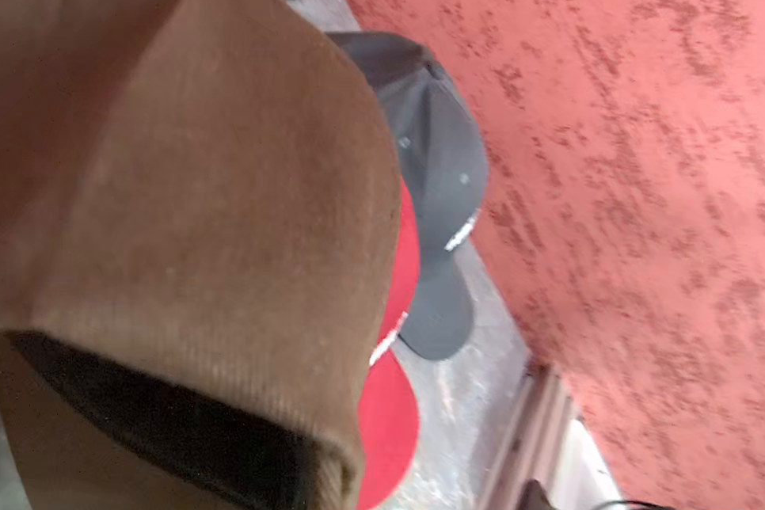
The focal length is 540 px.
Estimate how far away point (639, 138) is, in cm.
57.2
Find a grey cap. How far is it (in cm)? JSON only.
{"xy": [445, 167], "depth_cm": 37.7}
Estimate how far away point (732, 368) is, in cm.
59.5
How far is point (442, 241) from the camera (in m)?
0.409
